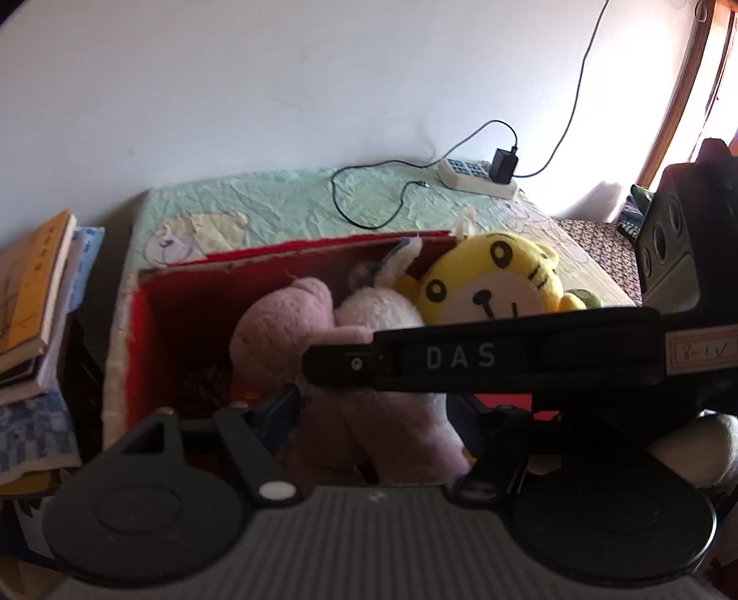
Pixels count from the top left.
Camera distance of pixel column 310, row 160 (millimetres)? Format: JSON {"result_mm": 596}
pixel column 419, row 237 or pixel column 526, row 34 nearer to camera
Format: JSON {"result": "pixel column 419, row 237"}
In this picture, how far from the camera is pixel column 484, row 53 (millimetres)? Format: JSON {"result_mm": 547}
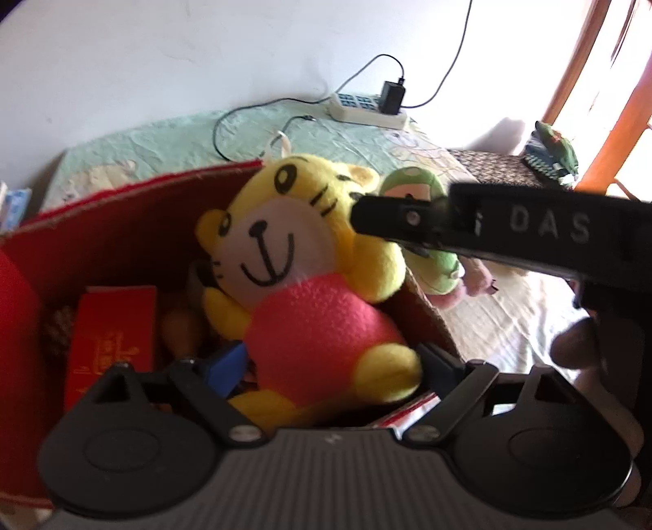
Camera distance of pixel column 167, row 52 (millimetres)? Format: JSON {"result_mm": 373}
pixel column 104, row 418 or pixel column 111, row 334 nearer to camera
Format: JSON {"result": "pixel column 104, row 418"}
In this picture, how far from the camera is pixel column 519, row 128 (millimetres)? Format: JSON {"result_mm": 1027}
